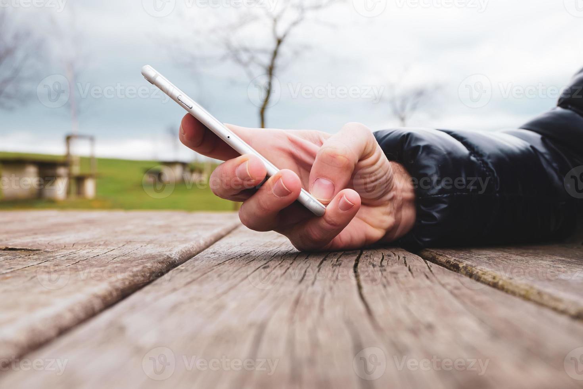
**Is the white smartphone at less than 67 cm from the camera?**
yep

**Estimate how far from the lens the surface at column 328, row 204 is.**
28.4 cm

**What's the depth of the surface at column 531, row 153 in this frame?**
34.2 cm

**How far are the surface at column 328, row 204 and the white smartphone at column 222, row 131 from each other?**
7.6 cm

